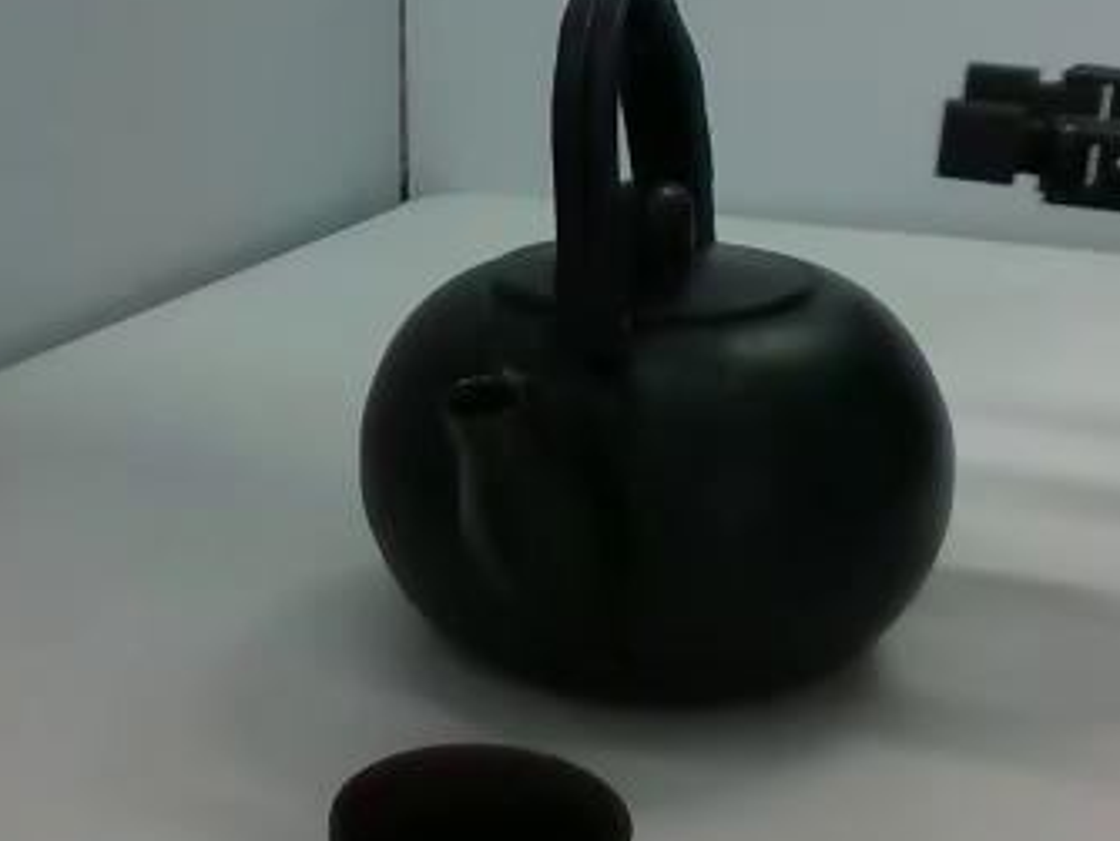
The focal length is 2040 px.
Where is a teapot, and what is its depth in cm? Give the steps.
Position in the image: (658, 450)
Endpoints: (471, 270), (948, 517)
Span in pixels = √((948 - 471)² + (517 - 270)²) = 537 px
Physical span ≈ 11.7 cm
Depth = focal length · physical span / span in pixels = 2040 · 11.7 / 537 = 44.4 cm
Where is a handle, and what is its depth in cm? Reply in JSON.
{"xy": [628, 55], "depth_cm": 45.1}
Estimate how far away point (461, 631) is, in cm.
45.2
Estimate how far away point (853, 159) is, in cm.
88.8
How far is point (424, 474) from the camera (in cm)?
44.3
